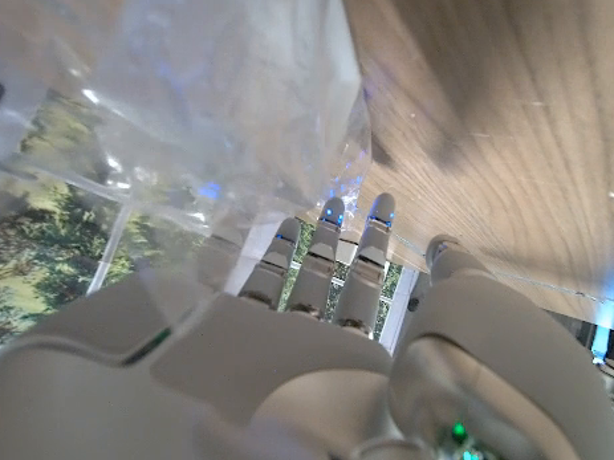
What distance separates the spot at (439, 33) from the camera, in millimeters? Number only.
86
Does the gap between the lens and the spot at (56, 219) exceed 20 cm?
yes
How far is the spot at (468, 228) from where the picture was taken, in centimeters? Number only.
23.7
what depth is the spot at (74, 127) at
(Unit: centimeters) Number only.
40.5
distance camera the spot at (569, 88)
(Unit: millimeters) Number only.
81
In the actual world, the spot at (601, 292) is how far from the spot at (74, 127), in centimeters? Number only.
60.7
